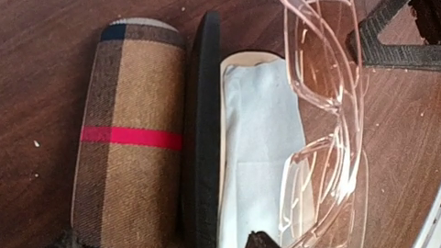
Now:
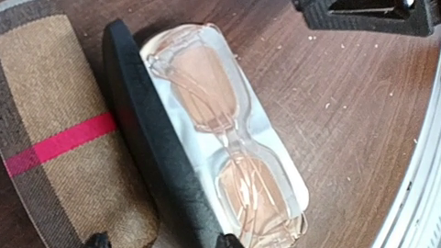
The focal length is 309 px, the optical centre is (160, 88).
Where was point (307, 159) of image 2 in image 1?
hidden
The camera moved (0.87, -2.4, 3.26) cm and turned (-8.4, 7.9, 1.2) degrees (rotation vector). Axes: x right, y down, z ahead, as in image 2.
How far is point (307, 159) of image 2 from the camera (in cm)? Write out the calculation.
Same point in image 1: hidden, so can't triangulate
Depth by eye ~ 21.6 cm
